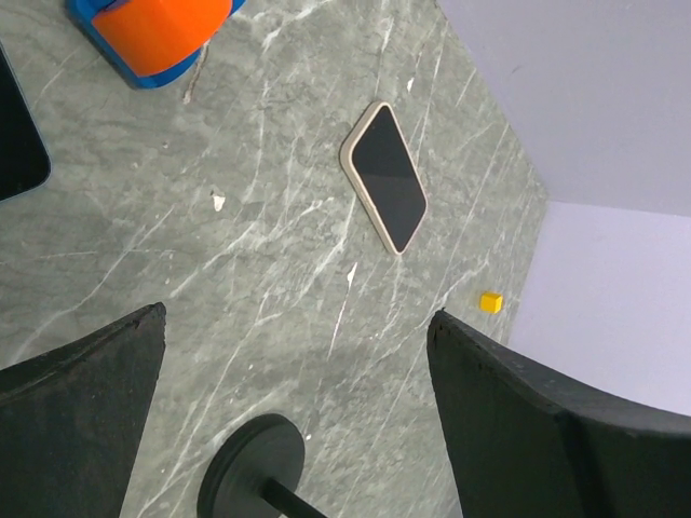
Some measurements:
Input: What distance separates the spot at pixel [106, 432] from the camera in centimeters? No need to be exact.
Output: Roughly 10 centimeters.
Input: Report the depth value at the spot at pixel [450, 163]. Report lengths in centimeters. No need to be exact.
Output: Close to 57 centimeters.
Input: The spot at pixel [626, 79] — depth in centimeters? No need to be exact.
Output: Estimated at 53 centimeters.
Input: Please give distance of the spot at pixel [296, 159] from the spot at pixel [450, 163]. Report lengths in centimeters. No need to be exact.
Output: About 27 centimeters.
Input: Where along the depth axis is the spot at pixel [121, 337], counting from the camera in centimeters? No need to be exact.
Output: Looks like 11 centimeters.
